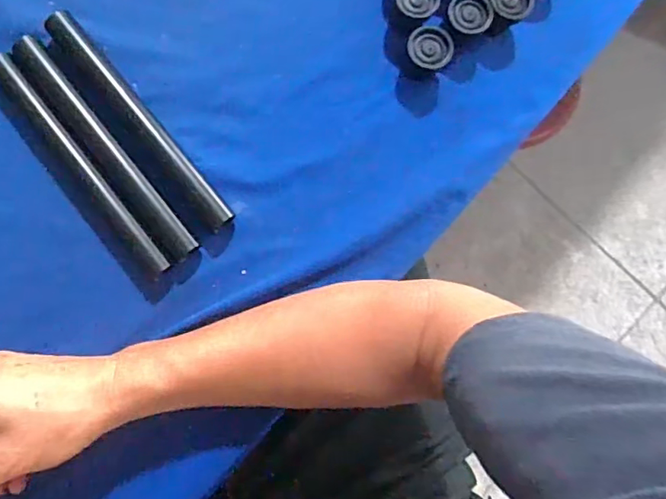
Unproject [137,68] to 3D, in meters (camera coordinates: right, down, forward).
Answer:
(-0.164, -0.151, 0.394)

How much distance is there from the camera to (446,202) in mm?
434

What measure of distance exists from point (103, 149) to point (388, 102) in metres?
0.235

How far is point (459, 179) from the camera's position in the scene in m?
0.436

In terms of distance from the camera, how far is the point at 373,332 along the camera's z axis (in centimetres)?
34.2

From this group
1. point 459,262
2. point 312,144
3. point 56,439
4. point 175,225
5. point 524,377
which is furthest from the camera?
point 459,262

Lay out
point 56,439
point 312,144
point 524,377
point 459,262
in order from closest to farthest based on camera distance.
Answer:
point 524,377
point 56,439
point 312,144
point 459,262

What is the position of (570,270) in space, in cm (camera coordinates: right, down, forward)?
(49.2, 3.7, 118.4)

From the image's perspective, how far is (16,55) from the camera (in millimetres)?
358

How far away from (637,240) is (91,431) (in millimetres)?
1186

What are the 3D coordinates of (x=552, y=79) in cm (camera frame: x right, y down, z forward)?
(18.2, -14.6, 45.2)

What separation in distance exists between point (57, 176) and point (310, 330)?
0.231 meters

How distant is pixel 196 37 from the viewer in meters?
0.416

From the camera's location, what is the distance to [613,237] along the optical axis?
3.900 feet

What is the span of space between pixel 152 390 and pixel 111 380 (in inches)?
1.05

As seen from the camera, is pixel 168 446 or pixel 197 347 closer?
pixel 197 347

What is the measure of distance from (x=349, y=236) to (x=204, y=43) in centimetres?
20.9

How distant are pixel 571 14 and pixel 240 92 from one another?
288 mm

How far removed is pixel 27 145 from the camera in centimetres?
37.1

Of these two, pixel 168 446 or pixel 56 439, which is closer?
pixel 56 439

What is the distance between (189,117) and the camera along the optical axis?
401 millimetres

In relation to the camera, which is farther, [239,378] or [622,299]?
[622,299]

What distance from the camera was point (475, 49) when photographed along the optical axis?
1.419 ft
